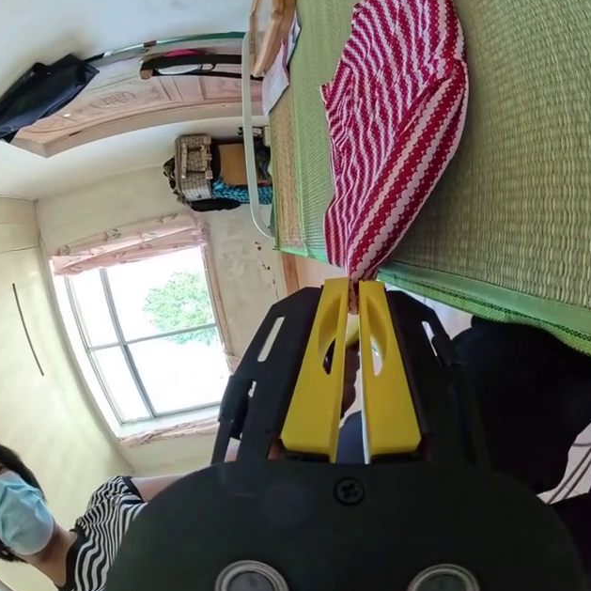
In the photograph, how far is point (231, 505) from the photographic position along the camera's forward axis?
4.5 cm

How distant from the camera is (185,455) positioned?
11.059 feet

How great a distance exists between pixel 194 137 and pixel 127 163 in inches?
33.82

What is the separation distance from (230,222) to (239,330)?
4.085 feet

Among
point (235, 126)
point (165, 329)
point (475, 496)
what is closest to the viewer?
point (475, 496)

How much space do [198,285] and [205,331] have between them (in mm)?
590

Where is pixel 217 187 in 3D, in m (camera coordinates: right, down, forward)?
(-0.676, -0.883, 2.085)

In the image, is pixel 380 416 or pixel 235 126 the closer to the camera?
pixel 380 416

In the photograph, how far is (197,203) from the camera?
7.665 ft

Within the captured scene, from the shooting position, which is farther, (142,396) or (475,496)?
(142,396)

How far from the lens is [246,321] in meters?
3.11

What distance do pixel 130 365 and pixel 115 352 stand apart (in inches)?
10.46

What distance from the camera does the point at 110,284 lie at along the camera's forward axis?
282.1 cm

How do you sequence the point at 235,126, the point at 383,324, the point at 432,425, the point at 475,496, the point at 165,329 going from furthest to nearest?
1. the point at 165,329
2. the point at 235,126
3. the point at 383,324
4. the point at 432,425
5. the point at 475,496

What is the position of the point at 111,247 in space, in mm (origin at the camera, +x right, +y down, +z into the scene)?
(-2011, -486, 2503)

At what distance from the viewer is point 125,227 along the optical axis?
2.52 m

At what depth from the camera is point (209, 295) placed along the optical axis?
9.972 feet

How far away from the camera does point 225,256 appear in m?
2.83

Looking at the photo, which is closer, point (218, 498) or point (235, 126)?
point (218, 498)

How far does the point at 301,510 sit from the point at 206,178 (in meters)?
2.25

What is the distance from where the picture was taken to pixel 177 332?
3.17 m

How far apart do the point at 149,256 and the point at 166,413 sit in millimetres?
2356

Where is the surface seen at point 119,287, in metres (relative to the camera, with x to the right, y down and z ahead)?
(-2.128, -0.075, 2.860)
